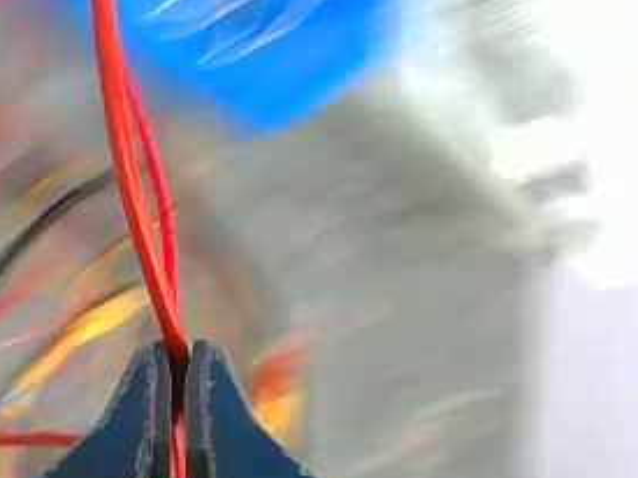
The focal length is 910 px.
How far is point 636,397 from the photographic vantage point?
83.2 centimetres

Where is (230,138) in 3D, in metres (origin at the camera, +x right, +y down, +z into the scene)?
(-0.055, -0.061, 0.551)

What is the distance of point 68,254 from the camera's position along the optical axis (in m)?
0.44

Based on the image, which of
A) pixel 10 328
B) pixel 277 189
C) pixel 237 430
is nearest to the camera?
pixel 237 430

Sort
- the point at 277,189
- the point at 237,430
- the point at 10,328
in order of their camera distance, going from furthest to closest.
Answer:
1. the point at 277,189
2. the point at 10,328
3. the point at 237,430

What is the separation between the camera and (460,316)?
2.553 feet

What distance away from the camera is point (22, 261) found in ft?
1.36

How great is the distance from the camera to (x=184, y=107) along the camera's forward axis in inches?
20.44

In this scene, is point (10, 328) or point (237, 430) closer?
point (237, 430)

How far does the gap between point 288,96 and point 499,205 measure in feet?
0.69

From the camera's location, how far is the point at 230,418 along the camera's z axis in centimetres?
10.8

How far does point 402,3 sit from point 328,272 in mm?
211

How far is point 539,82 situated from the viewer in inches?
33.38

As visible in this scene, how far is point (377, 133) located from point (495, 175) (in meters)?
0.08

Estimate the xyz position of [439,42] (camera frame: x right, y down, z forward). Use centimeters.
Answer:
(7.8, -13.0, 62.3)

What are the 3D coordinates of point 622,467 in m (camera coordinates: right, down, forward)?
(0.259, 0.198, 0.821)

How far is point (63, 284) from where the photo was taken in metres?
0.43

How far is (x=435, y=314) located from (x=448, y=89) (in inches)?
8.23

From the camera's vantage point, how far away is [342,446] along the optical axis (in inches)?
24.63

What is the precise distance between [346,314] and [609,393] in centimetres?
32.5

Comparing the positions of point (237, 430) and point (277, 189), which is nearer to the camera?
point (237, 430)

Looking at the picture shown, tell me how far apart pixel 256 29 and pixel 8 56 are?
146 millimetres

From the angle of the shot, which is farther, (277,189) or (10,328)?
(277,189)
